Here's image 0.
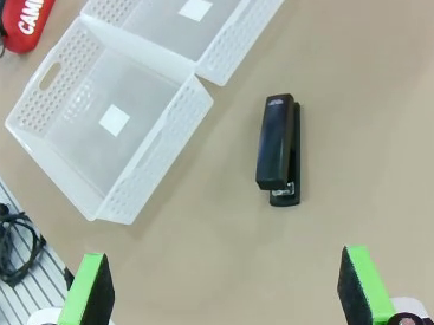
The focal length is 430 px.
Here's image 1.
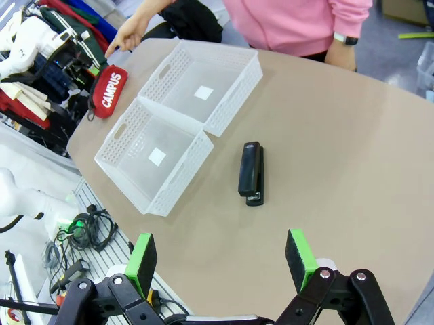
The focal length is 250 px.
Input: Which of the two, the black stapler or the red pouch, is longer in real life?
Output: The red pouch
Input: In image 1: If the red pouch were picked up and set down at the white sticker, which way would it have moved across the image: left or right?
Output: Right
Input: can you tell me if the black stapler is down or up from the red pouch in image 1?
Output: Down
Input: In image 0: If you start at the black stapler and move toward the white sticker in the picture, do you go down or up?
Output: Up
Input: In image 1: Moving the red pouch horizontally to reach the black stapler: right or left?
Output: Right
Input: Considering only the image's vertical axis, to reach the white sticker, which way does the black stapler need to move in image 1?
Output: Up
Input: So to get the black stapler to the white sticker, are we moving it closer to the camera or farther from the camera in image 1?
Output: Farther
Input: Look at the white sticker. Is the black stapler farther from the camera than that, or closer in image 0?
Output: Closer
